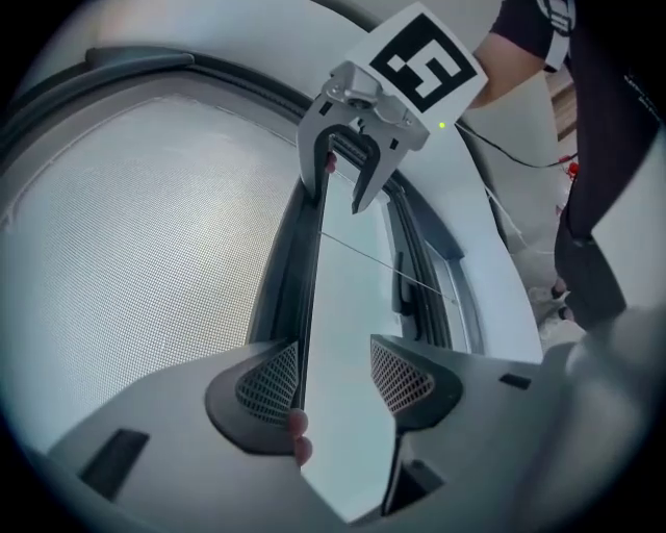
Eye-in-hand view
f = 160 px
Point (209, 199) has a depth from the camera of 6.8 inches.
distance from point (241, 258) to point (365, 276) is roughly 8.4 inches
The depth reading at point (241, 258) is 6.8 inches.
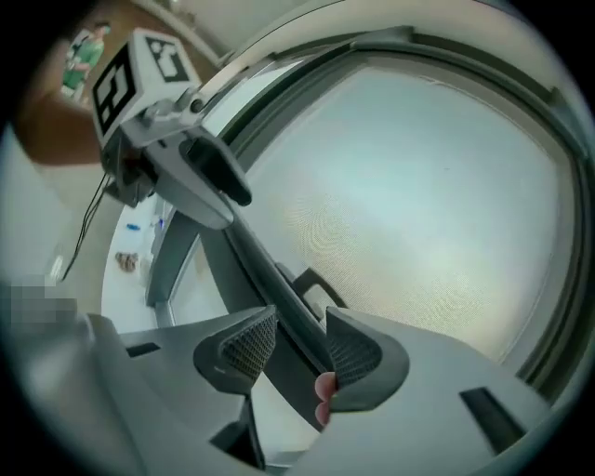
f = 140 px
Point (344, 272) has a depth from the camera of 8.6 inches.
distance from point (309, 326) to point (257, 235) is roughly 8.8 inches
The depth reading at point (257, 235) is 12.4 inches.
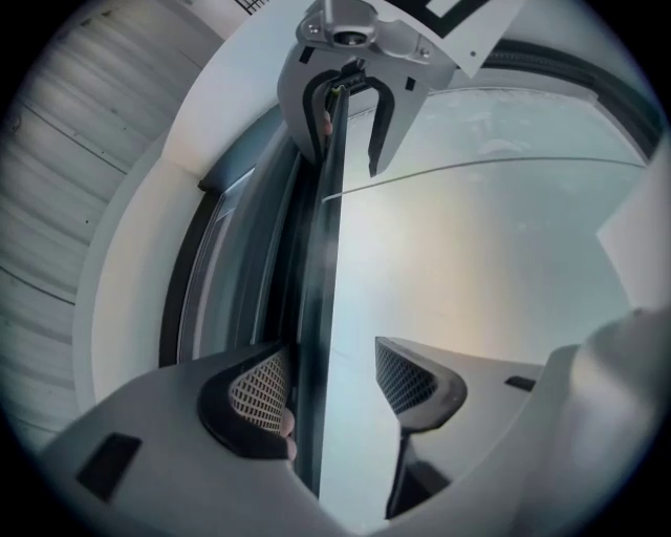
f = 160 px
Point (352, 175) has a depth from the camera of 8.9 inches.
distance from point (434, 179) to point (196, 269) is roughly 32.0 inches
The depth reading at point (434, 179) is 6.3 inches.
